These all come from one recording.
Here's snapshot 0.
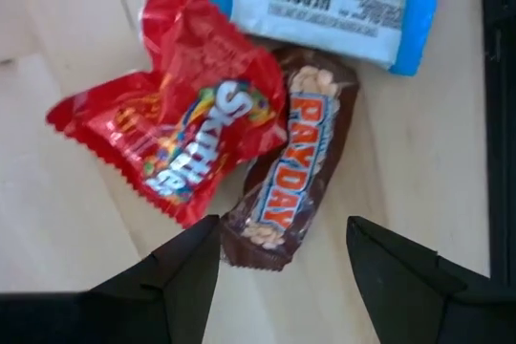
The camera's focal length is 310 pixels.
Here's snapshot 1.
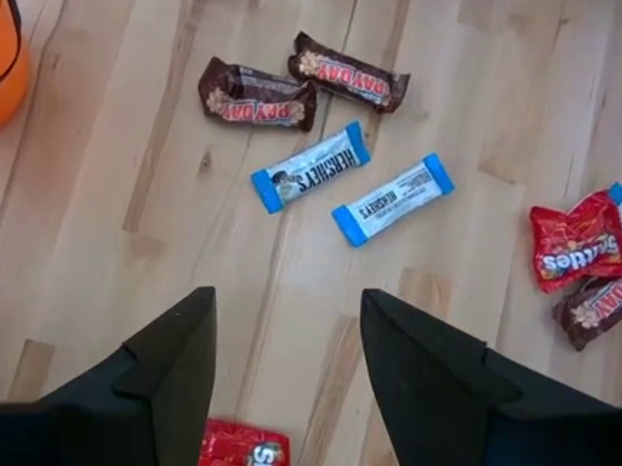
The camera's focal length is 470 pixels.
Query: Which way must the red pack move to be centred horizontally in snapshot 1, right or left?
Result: Left.
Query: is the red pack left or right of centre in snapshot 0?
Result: Left.
